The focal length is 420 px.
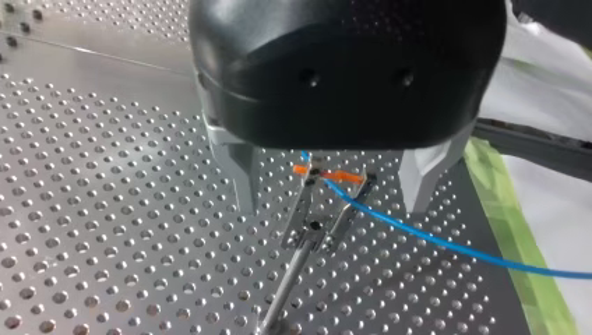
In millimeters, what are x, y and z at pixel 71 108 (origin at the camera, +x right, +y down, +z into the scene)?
(-213, -68, 396)

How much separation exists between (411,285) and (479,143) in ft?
0.832

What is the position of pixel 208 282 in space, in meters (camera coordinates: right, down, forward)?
(-0.068, 0.076, 0.315)

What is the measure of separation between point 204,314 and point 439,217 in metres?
0.250

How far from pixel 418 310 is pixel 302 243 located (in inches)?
6.67

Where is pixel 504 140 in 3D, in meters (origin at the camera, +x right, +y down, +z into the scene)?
(0.267, -0.053, 0.558)

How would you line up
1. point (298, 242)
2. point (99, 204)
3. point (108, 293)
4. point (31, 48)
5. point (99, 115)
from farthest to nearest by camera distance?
point (31, 48), point (99, 115), point (99, 204), point (108, 293), point (298, 242)

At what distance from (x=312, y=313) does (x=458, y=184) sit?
0.797 feet

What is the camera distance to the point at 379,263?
0.369 meters

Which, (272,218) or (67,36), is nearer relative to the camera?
(272,218)

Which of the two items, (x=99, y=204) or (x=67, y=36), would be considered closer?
(x=99, y=204)

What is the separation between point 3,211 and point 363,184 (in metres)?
0.277

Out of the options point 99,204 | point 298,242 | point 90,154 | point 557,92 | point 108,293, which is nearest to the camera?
point 298,242

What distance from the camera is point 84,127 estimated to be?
38.5 centimetres

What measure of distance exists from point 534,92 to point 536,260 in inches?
14.27

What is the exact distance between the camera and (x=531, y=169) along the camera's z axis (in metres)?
0.515

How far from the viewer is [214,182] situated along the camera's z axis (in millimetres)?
381

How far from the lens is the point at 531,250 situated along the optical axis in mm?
429

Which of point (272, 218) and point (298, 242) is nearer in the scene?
point (298, 242)

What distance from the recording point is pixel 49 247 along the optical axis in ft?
0.991

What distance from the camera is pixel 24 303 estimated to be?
27.2 cm

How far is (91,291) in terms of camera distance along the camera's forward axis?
289mm

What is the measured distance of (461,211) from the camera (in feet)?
1.447
